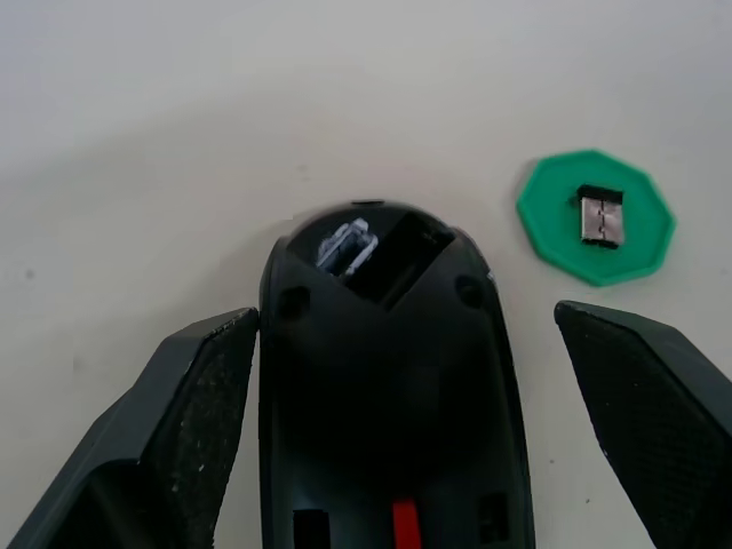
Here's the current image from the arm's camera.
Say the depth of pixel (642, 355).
0.069m
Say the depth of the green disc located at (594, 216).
0.134m
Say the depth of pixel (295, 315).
0.095m
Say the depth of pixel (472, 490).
0.082m
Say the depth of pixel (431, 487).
0.082m
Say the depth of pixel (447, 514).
0.080m
